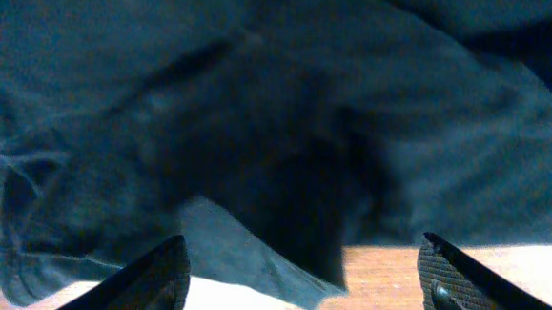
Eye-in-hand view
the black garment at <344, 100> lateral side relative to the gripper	Right.
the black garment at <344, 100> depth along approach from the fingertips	0.019 m.
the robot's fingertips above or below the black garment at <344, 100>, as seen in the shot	Below.
